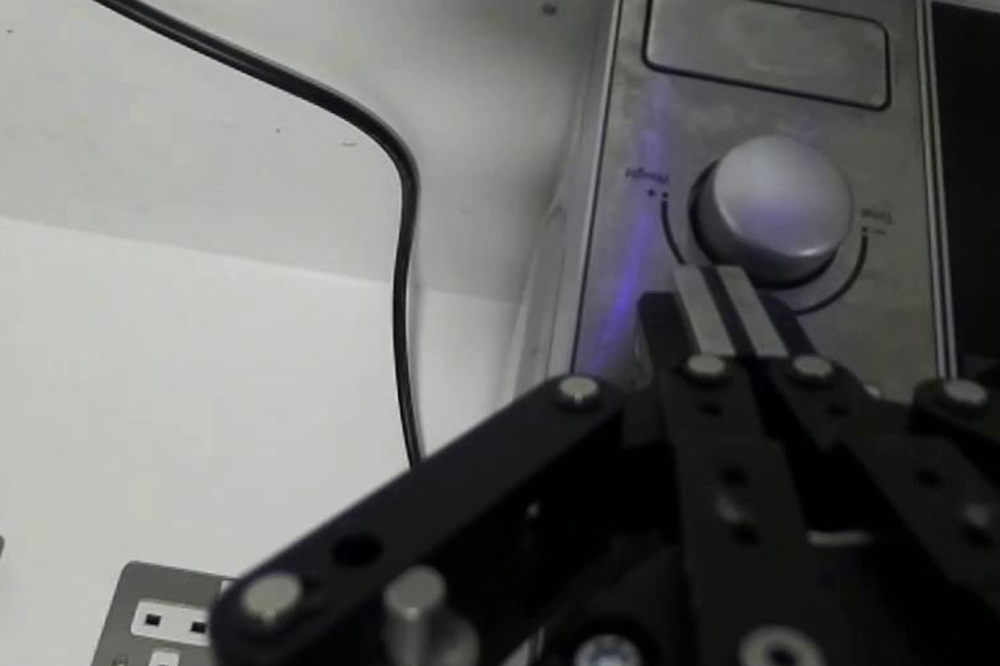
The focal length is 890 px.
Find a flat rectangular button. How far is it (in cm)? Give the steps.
Location: (767, 44)
Opposite edges: (647, 23), (888, 67)
Span in pixels = √((888 - 647)² + (67 - 23)²) = 245 px
True span ≈ 5.9 cm
Depth = focal length · true span / span in pixels = 890 · 5.9 / 245 = 21.4 cm
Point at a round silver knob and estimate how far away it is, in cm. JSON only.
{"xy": [775, 207], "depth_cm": 18.3}
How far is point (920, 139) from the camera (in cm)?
20.6
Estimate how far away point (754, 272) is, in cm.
18.4
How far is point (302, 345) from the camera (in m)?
0.486
